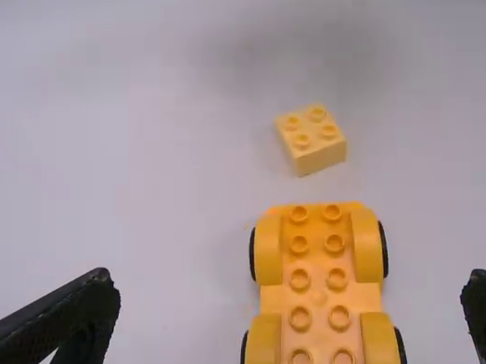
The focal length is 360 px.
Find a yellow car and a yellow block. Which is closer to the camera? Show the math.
Yellow car: at (318, 257), depth: about 16.3 cm
Yellow block: at (313, 141), depth: about 20.9 cm
Comparison: 16.3 < 20.9
Answer: yellow car
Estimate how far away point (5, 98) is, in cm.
30.9
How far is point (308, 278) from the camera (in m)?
0.15
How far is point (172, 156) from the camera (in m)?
0.24
